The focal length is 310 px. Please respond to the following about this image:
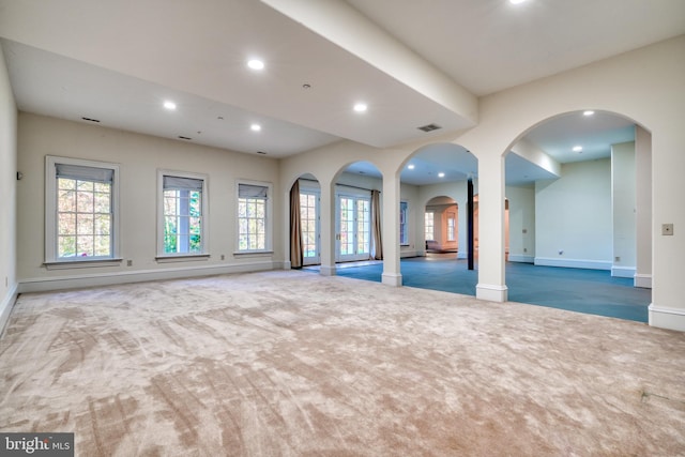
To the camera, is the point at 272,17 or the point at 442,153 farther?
the point at 442,153

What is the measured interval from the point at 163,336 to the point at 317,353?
1.66 metres

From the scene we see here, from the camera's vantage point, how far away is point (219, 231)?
761 centimetres

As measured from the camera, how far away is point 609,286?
593 centimetres

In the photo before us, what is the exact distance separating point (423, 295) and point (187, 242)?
17.9ft

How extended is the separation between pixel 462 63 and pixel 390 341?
3404 millimetres

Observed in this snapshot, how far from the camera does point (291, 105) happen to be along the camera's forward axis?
13.4 ft

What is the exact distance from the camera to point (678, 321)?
3244 mm

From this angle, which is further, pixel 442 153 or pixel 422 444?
pixel 442 153

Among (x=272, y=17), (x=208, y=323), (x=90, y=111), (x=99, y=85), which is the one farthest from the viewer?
(x=90, y=111)

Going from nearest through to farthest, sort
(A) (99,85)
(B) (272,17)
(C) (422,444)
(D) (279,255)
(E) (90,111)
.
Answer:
(C) (422,444) → (B) (272,17) → (A) (99,85) → (E) (90,111) → (D) (279,255)

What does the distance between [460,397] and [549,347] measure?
4.67 ft

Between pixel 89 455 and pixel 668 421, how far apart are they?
3.02m

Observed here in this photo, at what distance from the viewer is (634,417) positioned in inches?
68.4

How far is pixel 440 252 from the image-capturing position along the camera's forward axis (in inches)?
609

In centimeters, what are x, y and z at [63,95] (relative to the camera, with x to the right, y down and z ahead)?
(-413, -197, 454)

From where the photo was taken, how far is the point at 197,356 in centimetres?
259

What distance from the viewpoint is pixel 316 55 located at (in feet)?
9.39

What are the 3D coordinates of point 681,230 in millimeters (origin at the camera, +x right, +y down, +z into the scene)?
(3545, 22, 3211)

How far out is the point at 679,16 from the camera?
2920 millimetres

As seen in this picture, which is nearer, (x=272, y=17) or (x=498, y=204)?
(x=272, y=17)

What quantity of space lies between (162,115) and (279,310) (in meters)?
4.03

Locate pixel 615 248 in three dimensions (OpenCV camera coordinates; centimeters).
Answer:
(631, 47, 708)
